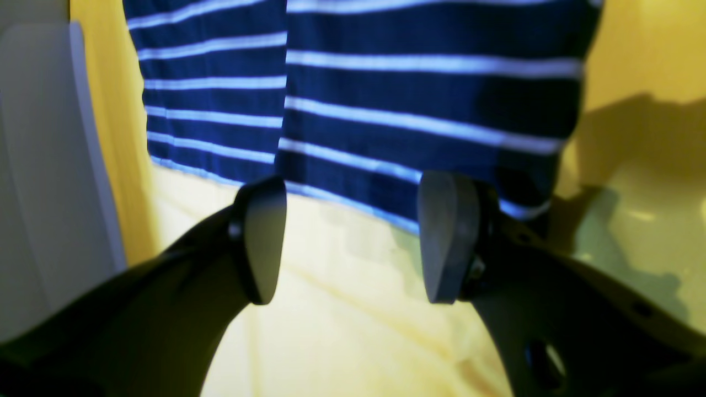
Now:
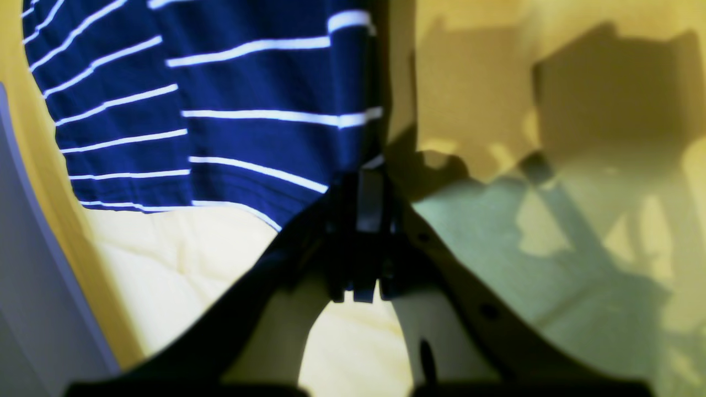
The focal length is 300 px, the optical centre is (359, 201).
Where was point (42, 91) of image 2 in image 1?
[137, 50]
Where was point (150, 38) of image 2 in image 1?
[274, 33]
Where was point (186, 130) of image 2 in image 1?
[282, 119]
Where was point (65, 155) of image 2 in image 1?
[148, 113]
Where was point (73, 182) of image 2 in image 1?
[148, 137]
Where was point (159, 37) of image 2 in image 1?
[284, 35]
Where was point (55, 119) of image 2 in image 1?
[146, 78]
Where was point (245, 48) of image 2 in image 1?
[369, 64]
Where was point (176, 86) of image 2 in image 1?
[285, 78]
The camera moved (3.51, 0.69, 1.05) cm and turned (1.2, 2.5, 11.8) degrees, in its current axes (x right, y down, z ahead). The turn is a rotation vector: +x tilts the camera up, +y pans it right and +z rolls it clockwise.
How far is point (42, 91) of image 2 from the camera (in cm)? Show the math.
In image 1: (137, 50)
Lens distortion: too large to triangulate
Depth by eye ≈ 24.3 cm
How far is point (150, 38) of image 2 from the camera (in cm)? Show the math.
In image 1: (274, 33)
Lens distortion: small
Without the rotation = (274, 33) rotated by (-1.2, -2.5, -11.8) degrees = (228, 61)
Shift in x = 228 − 150 = 78 px
Pixels from centre = 228 − 359 = -131 px
Depth = (focal length × move right − pixels from centre × move ahead) ÷ shift = (300 × 3.51 − (-131) × 1.05) ÷ 78 = (1053 − (-137.55)) ÷ 78 = 1190.55 ÷ 78 = 15.3 cm
